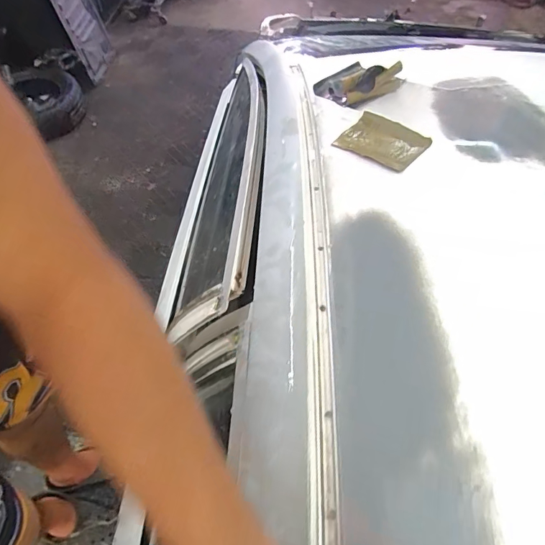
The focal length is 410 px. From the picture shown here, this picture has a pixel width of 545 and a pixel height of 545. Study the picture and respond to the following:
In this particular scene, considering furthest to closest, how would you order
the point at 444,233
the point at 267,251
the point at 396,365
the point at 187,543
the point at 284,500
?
the point at 444,233 → the point at 267,251 → the point at 396,365 → the point at 284,500 → the point at 187,543

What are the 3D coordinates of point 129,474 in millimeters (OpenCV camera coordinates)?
(-93, 131, 276)

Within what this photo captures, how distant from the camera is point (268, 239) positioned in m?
0.524

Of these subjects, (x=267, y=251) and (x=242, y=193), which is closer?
(x=267, y=251)

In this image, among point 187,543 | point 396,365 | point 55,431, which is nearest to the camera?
point 187,543

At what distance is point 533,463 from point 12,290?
490 mm

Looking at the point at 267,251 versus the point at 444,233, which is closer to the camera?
the point at 267,251

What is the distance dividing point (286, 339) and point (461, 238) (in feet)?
1.064

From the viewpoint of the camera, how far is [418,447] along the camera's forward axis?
1.185ft

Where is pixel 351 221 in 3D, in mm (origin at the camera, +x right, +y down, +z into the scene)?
(100, -66, 508)

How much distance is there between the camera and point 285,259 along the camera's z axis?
49.2 centimetres

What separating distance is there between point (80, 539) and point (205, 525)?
3.026 ft

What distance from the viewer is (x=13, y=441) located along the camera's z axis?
848 mm

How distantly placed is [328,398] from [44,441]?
72.7 cm

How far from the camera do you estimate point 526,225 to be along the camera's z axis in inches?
21.71

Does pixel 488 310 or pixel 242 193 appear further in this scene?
pixel 242 193

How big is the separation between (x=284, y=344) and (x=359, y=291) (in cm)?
10.4

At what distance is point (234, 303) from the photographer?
1.861 ft

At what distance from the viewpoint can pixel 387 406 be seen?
388 mm

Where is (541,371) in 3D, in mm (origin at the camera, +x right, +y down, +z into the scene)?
(321, 117, 477)

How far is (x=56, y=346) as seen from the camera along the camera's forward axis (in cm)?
25.3

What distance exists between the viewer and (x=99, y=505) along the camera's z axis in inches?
41.07

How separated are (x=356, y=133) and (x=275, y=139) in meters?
0.125
